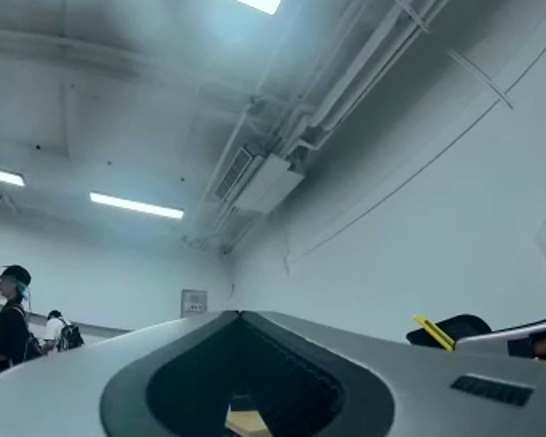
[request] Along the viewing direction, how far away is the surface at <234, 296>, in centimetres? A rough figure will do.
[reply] Roughly 442 cm from the viewpoint.
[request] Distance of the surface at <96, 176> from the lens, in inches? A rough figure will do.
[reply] About 115 in.
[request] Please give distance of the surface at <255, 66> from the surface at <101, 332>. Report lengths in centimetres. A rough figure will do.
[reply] Best guess: 436 cm.
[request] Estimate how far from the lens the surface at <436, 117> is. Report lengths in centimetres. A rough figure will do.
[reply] Roughly 160 cm from the viewpoint.
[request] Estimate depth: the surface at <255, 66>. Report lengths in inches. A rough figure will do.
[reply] About 85 in from the camera.
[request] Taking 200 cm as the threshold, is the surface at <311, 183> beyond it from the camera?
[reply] Yes.
